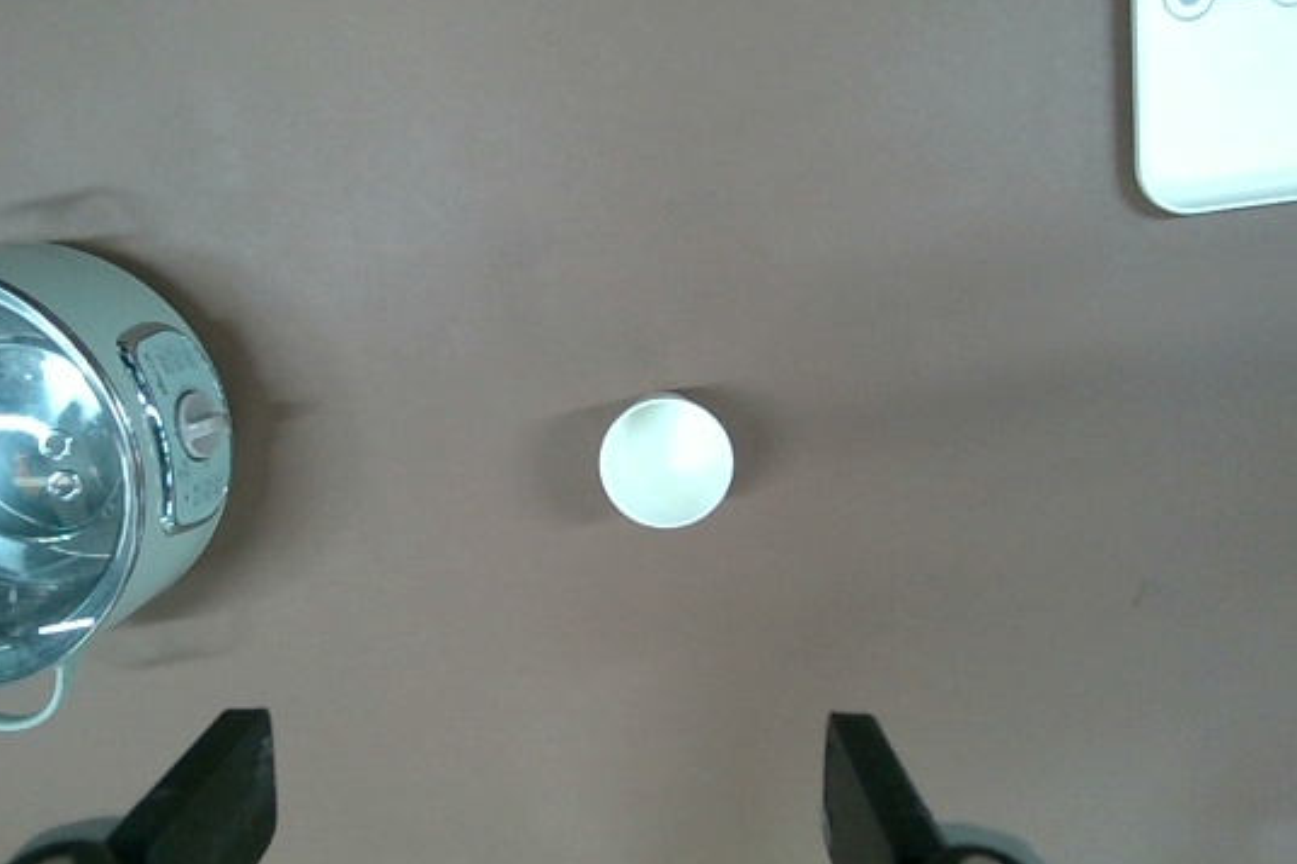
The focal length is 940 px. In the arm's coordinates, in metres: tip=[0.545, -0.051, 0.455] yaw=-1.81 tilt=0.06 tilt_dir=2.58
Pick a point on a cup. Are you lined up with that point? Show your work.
Cup: pixel (666, 458)
Where the gripper would land: (606, 400)
Gap right in the picture ≈ 0.036 m
Gap up in the picture ≈ -0.024 m
Picture right, in the arm's axes = (cos(yaw), sin(yaw)) = (cos(-1.81), sin(-1.81)) = (-0.237, -0.972)
Picture up, in the arm's axes = (-sin(yaw), cos(yaw)) = (0.972, -0.237)
Move = gap right · picture right + gap up · picture up = 0.036 · (-0.237, -0.972) + (-0.024) · (0.972, -0.237) = (-0.032, -0.029) m
Target = tip + move = (0.545, -0.051) + (-0.032, -0.029) = (0.513, -0.080) m
Distance to move = √((-0.032)² + (-0.029)²) = 0.043 m
Lined up (within 0.02 m)? 0.043 ≥ 0.02, so no
